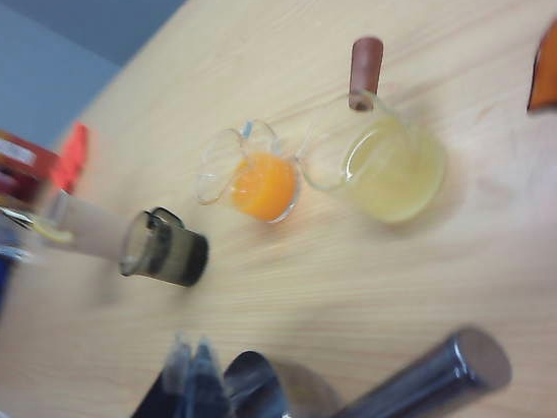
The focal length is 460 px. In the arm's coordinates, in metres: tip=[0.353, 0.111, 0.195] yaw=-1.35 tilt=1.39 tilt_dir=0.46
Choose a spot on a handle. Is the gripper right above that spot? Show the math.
Handle: at (368, 47)
Going straight down, the gripper lands: below the picture
Error right in the picture ≈ -0.002 m
Error up in the picture ≈ 0.206 m
Picture right, in the arm's axes = (cos(yaw), sin(yaw)) = (cos(-1.35), sin(-1.35)) = (0.219, -0.976)
Picture up, in the arm's axes = (-sin(yaw), cos(yaw)) = (0.976, 0.219)
Move = error right × picture right + error up × picture up = -0.002 × (0.219, -0.976) + 0.206 × (0.976, 0.219) = (0.201, 0.047) m
Goal = tip + move = (0.353, 0.111) + (0.201, 0.047) = (0.554, 0.158) m
Distance to move = √(0.201² + 0.047²) = 0.206 m
Lined up (within 0.02 m)? 0.206 ≥ 0.02, so no
